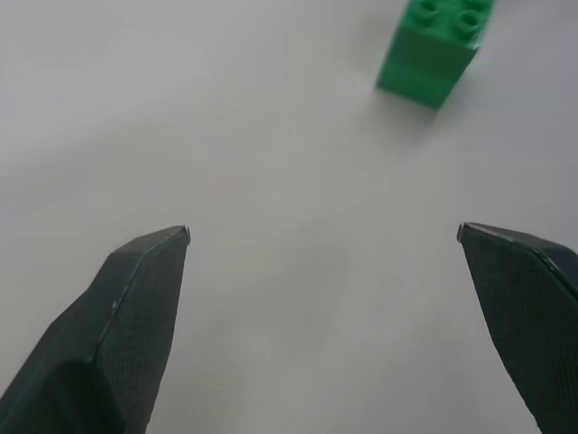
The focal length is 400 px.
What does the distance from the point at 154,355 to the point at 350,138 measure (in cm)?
11.8

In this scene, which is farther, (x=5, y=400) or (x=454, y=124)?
(x=454, y=124)

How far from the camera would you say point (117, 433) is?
0.062 m

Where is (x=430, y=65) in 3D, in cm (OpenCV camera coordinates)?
(5.7, -6.1, 15.8)

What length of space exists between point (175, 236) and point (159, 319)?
0.020m

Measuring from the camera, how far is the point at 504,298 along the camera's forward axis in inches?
3.30

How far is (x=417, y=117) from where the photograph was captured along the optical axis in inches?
6.60

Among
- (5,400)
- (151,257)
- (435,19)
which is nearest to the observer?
(5,400)

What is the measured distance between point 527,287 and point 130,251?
76 millimetres

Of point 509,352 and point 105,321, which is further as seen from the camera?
point 509,352

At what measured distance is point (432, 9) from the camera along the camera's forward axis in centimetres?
15.2

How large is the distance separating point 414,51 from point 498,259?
102 mm

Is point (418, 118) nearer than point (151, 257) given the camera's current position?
No

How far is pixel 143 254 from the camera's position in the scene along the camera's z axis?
7.3 cm

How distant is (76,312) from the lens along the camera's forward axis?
0.201ft

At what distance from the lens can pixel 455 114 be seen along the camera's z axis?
168 mm

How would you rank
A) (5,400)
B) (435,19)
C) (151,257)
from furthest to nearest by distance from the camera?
(435,19), (151,257), (5,400)

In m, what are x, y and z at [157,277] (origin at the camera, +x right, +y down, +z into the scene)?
(-0.026, 0.012, 0.079)

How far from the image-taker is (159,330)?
7.8 cm

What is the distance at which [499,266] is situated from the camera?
0.282 feet

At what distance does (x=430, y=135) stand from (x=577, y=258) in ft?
0.333

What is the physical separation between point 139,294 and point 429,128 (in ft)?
0.453

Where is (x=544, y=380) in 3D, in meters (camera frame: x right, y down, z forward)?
(0.045, 0.029, 0.072)
